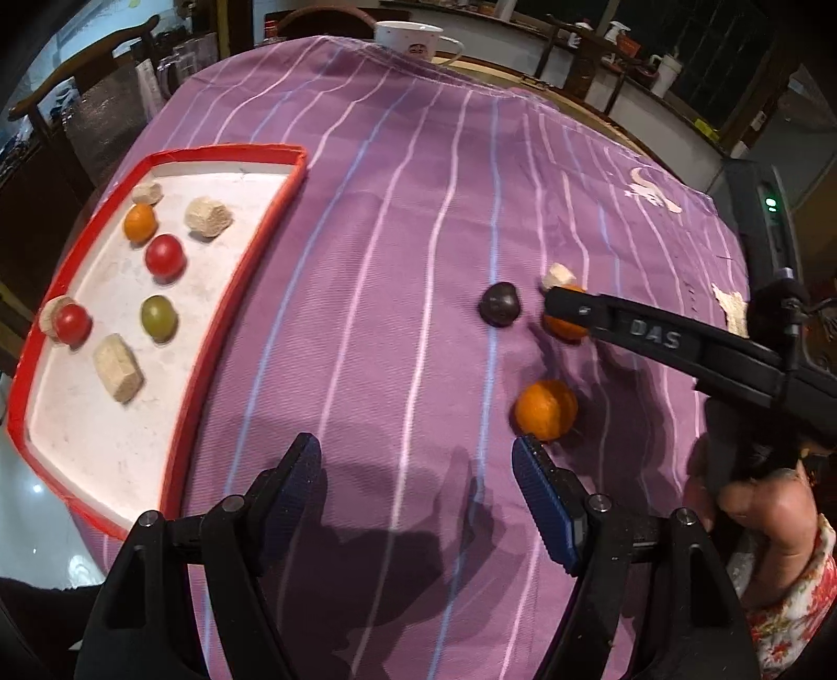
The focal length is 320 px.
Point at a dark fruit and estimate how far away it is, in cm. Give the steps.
Position in the image: (498, 308)
Edges: (493, 285), (504, 326)
Apparent size = √((504 - 493)² + (326 - 285)²) = 42 px
Actual size ≈ 2.7 cm
Distance from the camera = focal length × actual size / apparent size = 320 × 2.7 / 42 = 20.6 cm
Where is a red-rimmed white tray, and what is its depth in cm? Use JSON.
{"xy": [152, 438], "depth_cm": 13.6}
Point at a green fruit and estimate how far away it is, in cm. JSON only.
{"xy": [158, 317], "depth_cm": 14.7}
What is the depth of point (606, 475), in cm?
17.0
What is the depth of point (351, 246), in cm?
20.9
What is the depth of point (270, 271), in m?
0.193
